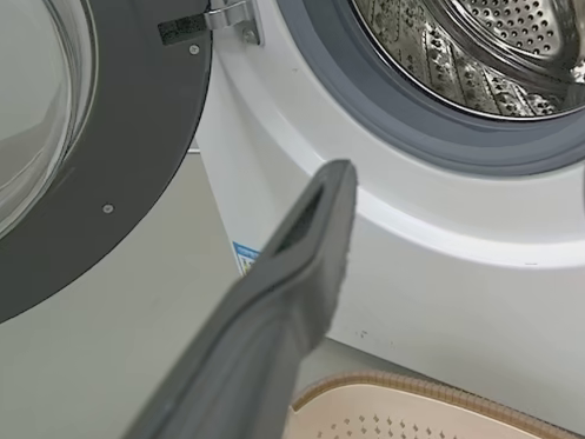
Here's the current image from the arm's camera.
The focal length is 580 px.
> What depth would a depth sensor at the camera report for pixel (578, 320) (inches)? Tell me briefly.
Looks like 18.8 in.
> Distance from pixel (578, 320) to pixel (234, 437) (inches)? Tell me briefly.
Around 18.8 in, point to point.
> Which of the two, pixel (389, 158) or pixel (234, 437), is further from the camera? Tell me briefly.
Pixel (389, 158), by depth.
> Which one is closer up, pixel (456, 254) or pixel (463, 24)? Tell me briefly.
Pixel (456, 254).
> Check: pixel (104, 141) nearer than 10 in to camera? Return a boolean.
false
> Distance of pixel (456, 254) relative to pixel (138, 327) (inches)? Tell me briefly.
~21.2 in
